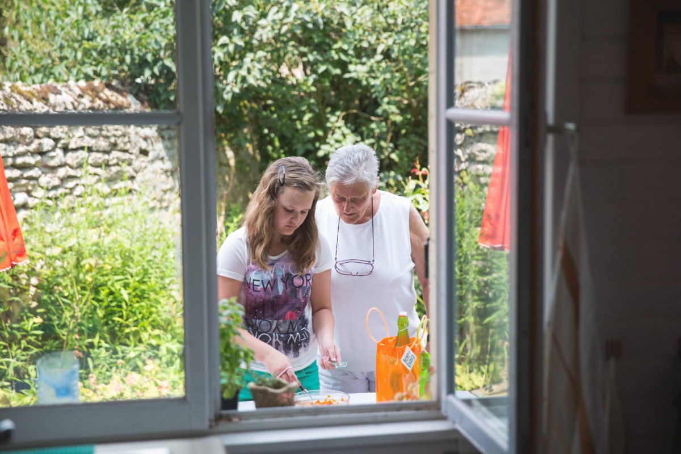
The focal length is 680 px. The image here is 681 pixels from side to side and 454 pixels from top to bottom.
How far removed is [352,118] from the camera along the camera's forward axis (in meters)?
6.36

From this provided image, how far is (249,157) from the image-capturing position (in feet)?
20.4

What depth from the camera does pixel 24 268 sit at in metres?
1.80

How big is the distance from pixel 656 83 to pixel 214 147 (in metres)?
1.13

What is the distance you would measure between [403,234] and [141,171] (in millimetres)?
1809

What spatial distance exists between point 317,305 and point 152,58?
61.3 inches

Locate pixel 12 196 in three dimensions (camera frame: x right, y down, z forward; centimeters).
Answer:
(-87, -8, 180)

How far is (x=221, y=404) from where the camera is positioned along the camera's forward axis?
75.2 inches

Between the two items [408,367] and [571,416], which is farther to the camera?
[408,367]

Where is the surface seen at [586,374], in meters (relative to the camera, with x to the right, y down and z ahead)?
(0.57, 0.34, 1.58)

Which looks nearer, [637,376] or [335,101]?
[637,376]

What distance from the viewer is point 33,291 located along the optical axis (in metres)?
1.80

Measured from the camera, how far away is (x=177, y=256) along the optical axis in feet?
5.90

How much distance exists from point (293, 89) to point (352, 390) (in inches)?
140

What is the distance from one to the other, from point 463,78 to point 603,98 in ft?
1.18

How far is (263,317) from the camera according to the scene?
2.84m

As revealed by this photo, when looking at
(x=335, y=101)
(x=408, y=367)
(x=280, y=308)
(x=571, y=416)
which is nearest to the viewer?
(x=571, y=416)

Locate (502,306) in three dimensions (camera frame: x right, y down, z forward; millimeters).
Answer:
(403, 199, 1694)

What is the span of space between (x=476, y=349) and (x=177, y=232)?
0.86 meters

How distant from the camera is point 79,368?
5.97 feet

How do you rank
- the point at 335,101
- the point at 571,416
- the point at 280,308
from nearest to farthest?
the point at 571,416
the point at 280,308
the point at 335,101

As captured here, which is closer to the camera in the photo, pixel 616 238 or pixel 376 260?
pixel 616 238

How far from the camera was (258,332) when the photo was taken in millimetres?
2850
